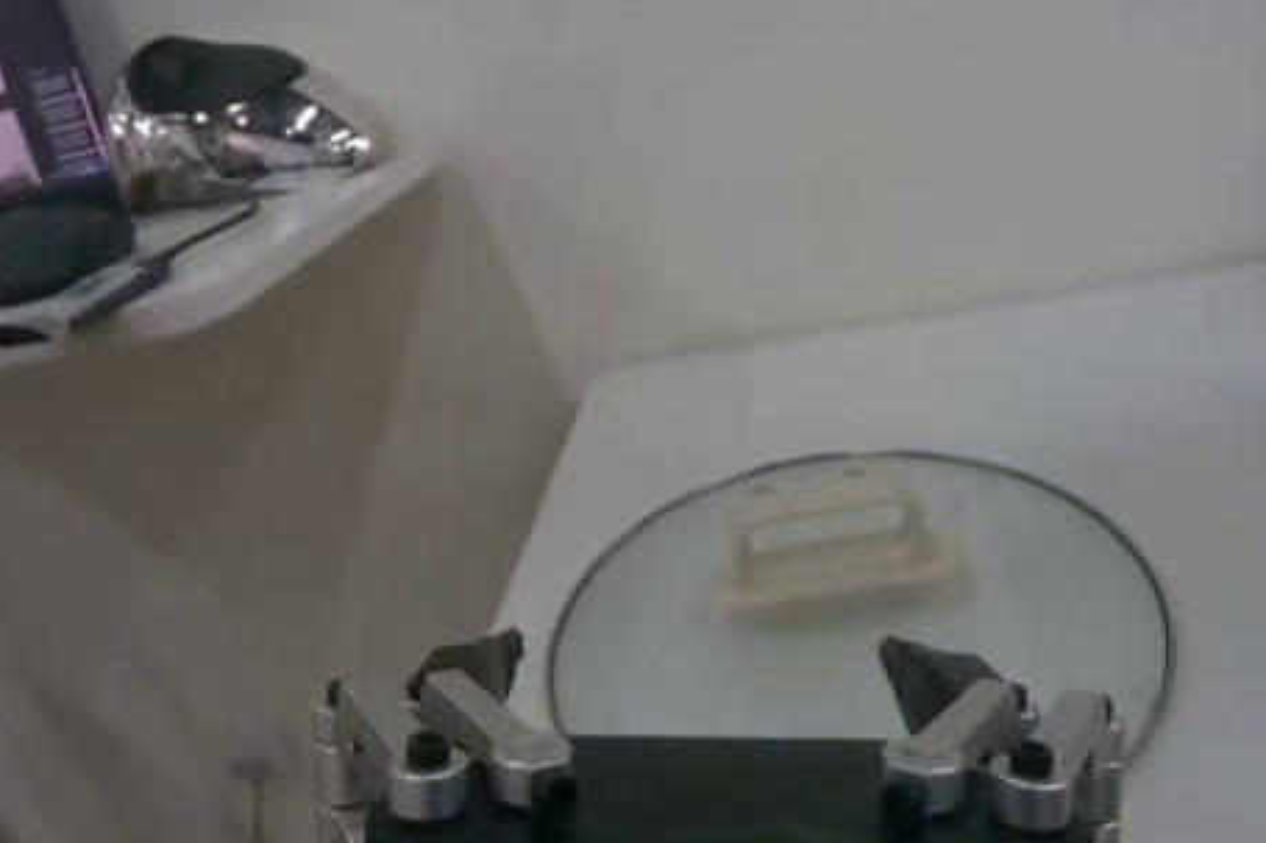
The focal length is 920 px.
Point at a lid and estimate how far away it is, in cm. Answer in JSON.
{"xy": [836, 552], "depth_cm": 40.9}
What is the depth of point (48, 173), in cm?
69.2
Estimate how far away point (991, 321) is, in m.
0.683
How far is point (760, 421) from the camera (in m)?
0.621
